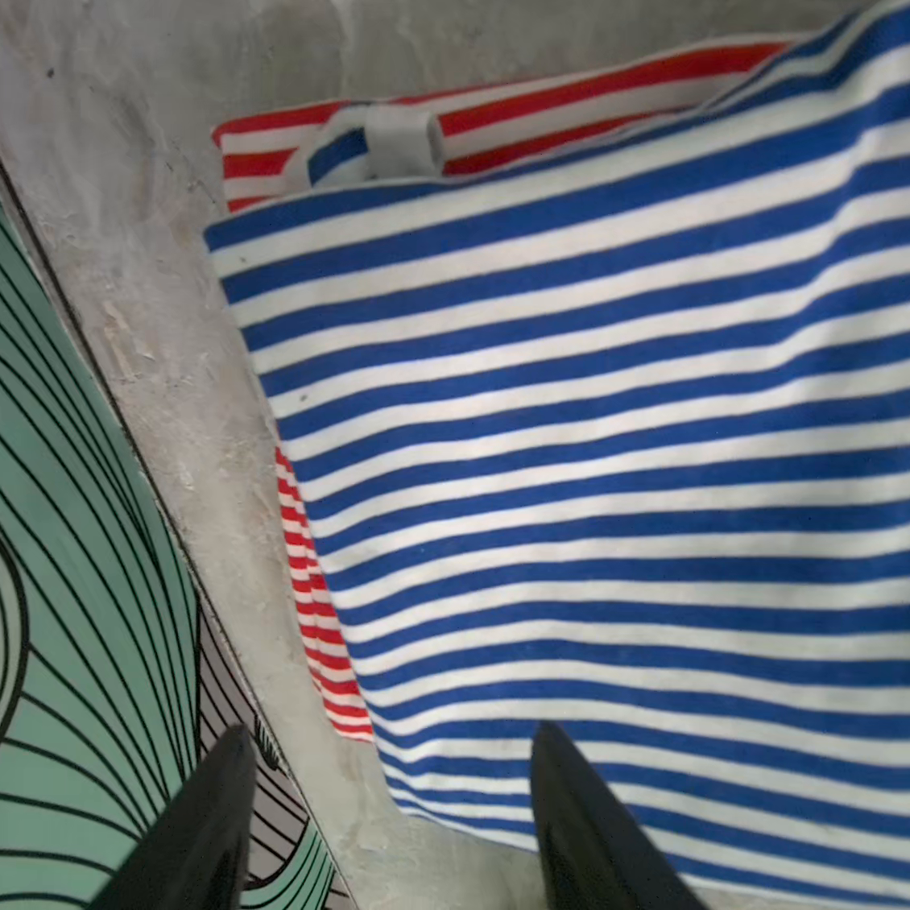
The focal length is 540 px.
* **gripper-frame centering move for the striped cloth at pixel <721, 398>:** 7.5cm right and 4.0cm up
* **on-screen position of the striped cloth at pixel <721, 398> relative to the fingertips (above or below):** above
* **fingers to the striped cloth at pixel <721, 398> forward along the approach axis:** 4.9cm
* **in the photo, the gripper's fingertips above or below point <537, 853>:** above
